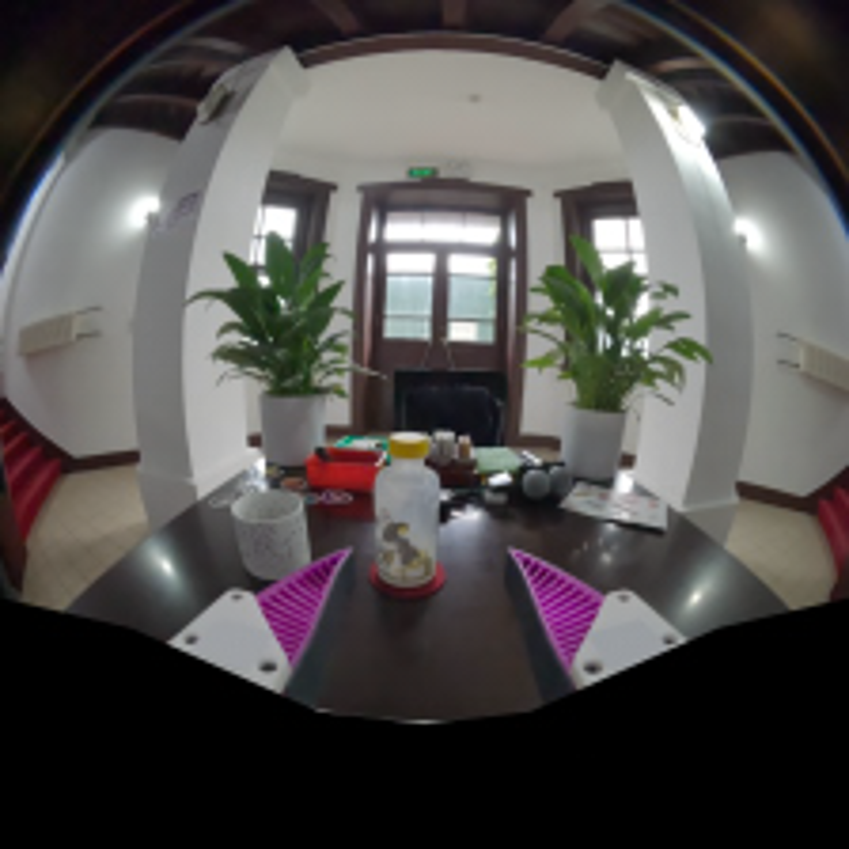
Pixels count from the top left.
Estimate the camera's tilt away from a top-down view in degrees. 78
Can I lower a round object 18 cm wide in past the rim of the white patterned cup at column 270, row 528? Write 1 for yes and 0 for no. 0
